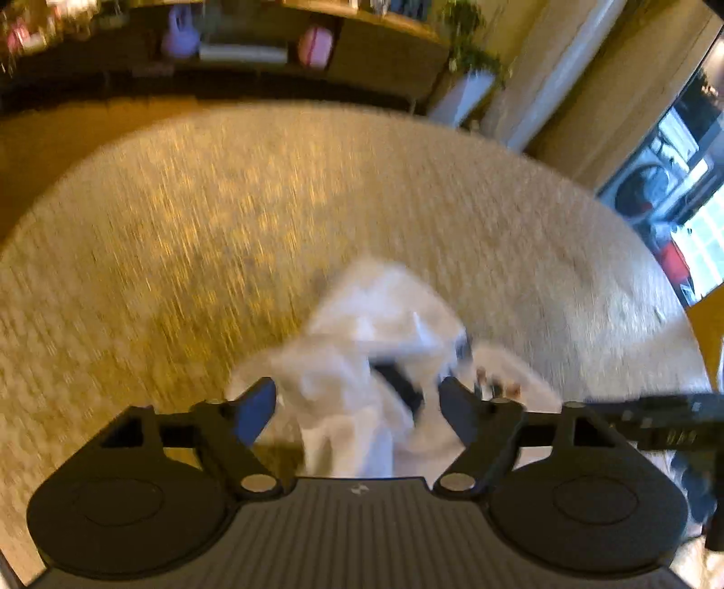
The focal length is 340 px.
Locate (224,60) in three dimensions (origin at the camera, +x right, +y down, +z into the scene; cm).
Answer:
(-61.1, -107.4, 113.5)

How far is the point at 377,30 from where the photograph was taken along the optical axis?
3.442ft

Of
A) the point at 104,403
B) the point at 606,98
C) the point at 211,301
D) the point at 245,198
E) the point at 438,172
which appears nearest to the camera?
the point at 104,403

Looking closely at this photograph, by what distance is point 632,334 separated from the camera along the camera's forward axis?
391mm

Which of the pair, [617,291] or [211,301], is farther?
[617,291]

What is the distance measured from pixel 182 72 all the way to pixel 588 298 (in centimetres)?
188.9

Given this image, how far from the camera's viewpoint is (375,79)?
125.5 centimetres

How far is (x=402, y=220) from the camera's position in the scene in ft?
1.096

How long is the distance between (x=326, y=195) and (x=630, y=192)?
1814 millimetres

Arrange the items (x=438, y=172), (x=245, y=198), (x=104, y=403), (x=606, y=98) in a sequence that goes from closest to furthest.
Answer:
(x=104, y=403) → (x=245, y=198) → (x=438, y=172) → (x=606, y=98)

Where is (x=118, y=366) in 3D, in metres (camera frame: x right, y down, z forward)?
(-0.158, 0.044, 0.174)

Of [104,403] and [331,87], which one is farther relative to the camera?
[331,87]

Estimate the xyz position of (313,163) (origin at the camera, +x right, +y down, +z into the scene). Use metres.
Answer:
(-0.051, -0.146, 0.341)

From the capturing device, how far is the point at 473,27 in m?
1.118

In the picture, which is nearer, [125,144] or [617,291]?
[125,144]

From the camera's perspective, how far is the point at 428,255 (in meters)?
0.318

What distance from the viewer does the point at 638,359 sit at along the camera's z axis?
0.364 meters

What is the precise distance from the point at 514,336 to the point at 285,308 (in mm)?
215

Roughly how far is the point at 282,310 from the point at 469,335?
160 mm

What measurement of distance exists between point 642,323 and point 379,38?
1.367 meters

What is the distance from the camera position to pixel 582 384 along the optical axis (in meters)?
0.298

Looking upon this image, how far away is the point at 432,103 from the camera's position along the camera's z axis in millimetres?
1383

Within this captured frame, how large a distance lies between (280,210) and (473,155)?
0.357 meters
